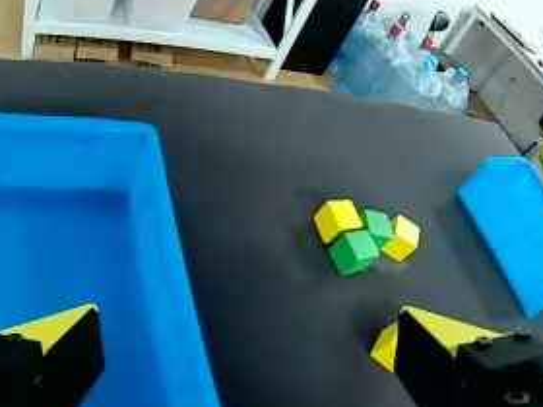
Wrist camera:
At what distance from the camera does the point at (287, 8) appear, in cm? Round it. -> About 169 centimeters.
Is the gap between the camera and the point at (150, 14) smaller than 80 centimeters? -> No.
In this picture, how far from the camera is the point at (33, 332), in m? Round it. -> About 0.08 meters.
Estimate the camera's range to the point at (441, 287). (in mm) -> About 425 millimeters.
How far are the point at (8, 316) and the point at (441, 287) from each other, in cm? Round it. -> About 41 centimeters.
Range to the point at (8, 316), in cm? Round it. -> About 22 centimeters.
